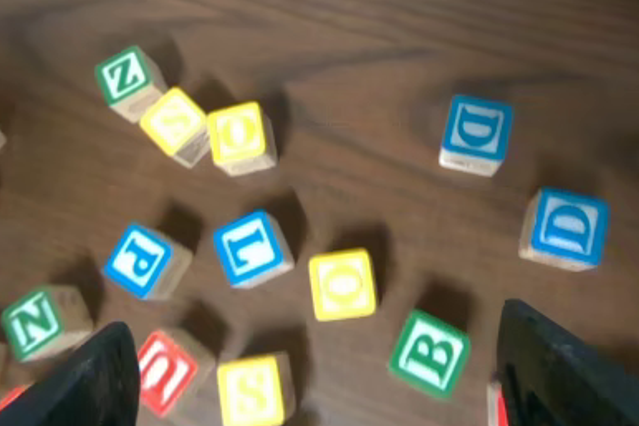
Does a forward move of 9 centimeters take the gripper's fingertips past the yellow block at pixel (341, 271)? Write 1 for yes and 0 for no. 0
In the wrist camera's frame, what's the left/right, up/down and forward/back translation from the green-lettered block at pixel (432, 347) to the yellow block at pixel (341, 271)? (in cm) left by 4.1 centimeters, then up by 3.2 centimeters, then forward by 1.6 centimeters
